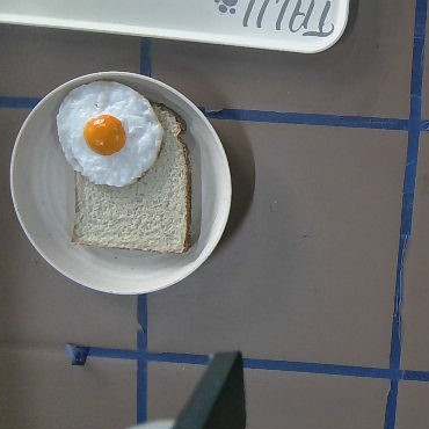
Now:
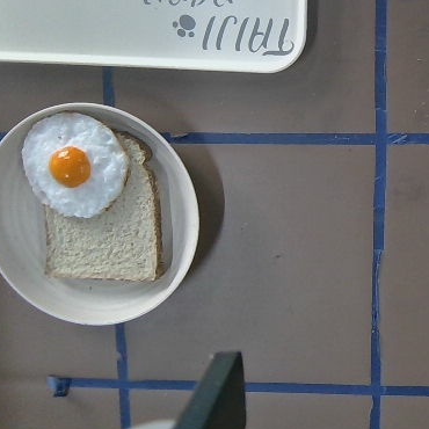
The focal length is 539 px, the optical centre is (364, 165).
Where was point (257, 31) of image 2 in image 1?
[299, 11]
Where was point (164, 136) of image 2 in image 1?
[201, 110]
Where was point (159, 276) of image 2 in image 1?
[187, 249]
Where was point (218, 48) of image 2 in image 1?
[259, 25]
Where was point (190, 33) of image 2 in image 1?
[232, 9]
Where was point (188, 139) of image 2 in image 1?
[223, 115]
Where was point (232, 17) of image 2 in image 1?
out of view
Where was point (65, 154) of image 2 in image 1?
[101, 122]
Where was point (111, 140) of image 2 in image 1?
[148, 111]
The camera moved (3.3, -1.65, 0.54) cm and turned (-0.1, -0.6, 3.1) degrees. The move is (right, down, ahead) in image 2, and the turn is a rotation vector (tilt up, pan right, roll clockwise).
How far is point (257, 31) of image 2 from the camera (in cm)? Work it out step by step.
In image 1: (299, 11)
Lens distortion: small
Corrected for the turn = (299, 11) rotated by (0.1, 0.6, -3.1) degrees = (296, 14)
Parallax in x = 296 − 257 = 39 px
Pixels from centre = 296 − 364 = -68 px
Depth = (focal length × move right − pixels from centre × move ahead) ÷ parallax = (539 × 3.3 − (-68) × 0.54) ÷ 39 = (1778.7 − (-36.72)) ÷ 39 = 1815.42 ÷ 39 = 46.5 cm
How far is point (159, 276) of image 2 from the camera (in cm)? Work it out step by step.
In image 1: (187, 249)
Lens distortion: small
Corrected for the turn = (187, 249) rotated by (0.1, 0.6, -3.1) degrees = (198, 257)
Parallax in x = 198 − 159 = 39 px
Pixels from centre = 198 − 364 = -166 px
Depth = (focal length × move right − pixels from centre × move ahead) ÷ parallax = (539 × 3.3 − (-166) × 0.54) ÷ 39 = (1778.7 − (-89.64)) ÷ 39 = 1868.34 ÷ 39 = 47.9 cm
